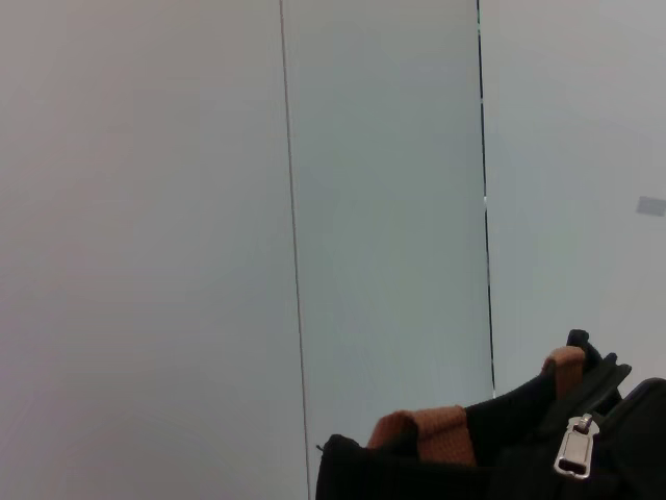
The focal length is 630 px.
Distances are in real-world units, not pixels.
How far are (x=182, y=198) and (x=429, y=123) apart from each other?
37.1cm

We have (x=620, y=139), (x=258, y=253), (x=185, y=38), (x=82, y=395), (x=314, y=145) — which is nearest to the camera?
(x=82, y=395)

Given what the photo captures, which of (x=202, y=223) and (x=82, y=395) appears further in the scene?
(x=202, y=223)

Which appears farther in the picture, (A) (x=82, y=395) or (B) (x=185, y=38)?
(B) (x=185, y=38)

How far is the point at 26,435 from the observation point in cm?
36.5

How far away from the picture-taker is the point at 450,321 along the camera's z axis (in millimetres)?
766

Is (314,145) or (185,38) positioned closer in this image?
(185,38)

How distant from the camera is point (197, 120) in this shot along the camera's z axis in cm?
45.8

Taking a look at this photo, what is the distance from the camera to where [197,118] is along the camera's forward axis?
45.8 cm

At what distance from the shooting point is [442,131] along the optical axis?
2.472 feet

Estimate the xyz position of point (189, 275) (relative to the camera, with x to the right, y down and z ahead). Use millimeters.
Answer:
(-97, 16, 452)

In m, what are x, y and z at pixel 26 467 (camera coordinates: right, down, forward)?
(-0.170, 0.122, 0.364)

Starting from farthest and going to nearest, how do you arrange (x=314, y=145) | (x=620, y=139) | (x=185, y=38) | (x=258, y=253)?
(x=620, y=139), (x=314, y=145), (x=258, y=253), (x=185, y=38)

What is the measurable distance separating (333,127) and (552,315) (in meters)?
0.411

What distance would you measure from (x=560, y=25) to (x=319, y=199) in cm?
41.1

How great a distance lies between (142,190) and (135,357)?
0.111 m

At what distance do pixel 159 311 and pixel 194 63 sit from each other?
0.179 metres

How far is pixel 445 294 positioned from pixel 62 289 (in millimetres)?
482

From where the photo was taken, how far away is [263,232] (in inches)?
20.10

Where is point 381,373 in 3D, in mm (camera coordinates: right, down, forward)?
(56, 123, 647)

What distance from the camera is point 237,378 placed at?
488 millimetres

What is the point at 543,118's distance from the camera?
2.588 feet

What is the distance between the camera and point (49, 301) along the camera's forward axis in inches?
14.75
